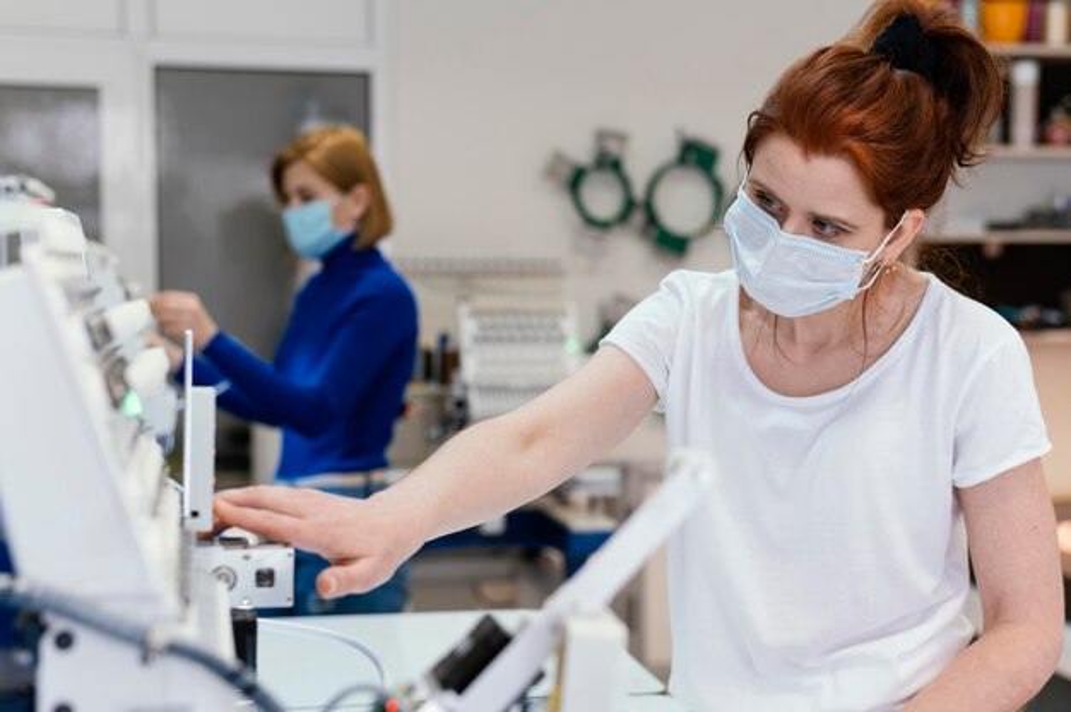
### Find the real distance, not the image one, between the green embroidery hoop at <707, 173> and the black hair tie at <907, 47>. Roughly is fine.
approximately 2.6 m

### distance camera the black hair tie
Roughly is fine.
approximately 1.8 m

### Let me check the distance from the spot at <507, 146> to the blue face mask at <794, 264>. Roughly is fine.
approximately 2.4 m

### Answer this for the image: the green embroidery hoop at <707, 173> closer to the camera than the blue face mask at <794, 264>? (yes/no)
no

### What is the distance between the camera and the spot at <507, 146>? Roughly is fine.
approximately 4.3 m

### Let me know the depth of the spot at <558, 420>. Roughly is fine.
approximately 1.9 m

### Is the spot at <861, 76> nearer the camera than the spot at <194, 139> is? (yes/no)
yes

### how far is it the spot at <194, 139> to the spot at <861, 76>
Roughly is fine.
approximately 2.5 m

